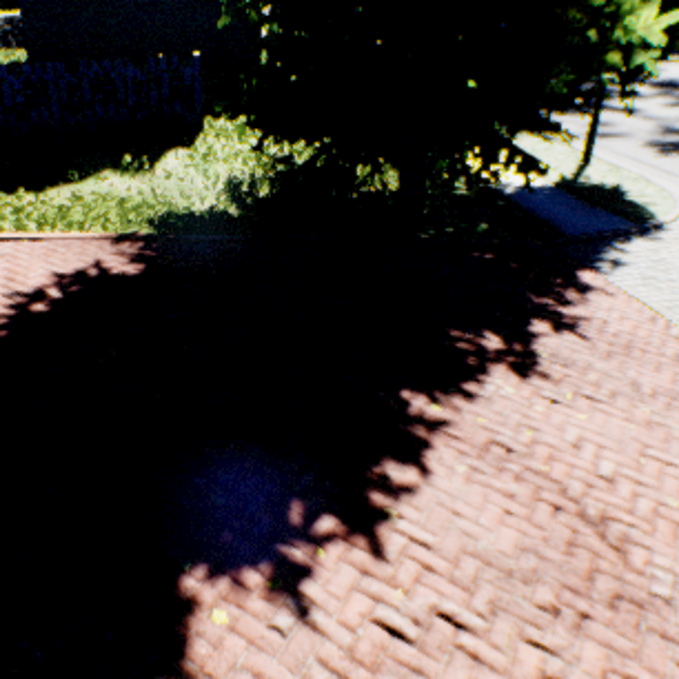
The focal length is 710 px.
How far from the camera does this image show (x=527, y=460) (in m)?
6.50

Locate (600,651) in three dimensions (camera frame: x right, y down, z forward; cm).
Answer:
(156, 193, 473)

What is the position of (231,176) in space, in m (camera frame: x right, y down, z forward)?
(-1.98, -2.91, 12.54)

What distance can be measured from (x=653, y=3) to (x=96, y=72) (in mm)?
8778

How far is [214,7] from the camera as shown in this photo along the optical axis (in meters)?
15.2

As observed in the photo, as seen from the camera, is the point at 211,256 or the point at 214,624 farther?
the point at 211,256

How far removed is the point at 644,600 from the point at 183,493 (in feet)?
10.7

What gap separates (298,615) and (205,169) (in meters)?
9.51

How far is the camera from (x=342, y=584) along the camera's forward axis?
4.77 m

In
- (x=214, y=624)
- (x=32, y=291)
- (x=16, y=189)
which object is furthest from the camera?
(x=16, y=189)

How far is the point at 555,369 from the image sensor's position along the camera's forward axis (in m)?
8.17

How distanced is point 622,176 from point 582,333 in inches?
295

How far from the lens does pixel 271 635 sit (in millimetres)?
4278

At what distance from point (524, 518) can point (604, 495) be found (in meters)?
0.86

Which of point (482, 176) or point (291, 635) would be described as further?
point (482, 176)

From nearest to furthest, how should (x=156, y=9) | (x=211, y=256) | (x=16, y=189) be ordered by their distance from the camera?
(x=211, y=256), (x=16, y=189), (x=156, y=9)

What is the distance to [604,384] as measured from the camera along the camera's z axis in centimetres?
802

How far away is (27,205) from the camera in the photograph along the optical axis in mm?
10699

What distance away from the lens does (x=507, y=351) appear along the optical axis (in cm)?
838

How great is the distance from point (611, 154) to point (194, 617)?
15923 mm

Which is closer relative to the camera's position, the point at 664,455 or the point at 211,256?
the point at 664,455

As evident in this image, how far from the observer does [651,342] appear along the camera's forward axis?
920 cm

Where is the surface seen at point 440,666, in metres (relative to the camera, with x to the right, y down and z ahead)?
(0.56, 1.93, 4.36)
